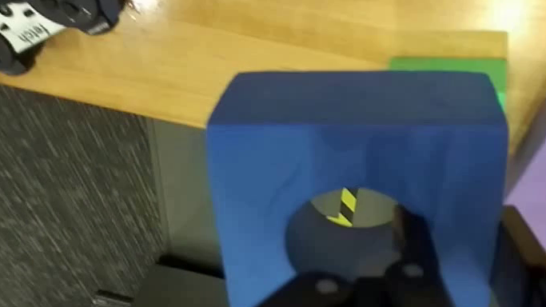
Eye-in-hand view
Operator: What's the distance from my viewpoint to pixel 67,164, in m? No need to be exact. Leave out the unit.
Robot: 2.3
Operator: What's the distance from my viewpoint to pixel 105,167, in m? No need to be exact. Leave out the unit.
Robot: 2.2
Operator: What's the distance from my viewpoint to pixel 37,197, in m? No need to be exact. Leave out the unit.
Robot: 2.5
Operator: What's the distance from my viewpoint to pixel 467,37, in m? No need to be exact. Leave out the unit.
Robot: 0.3
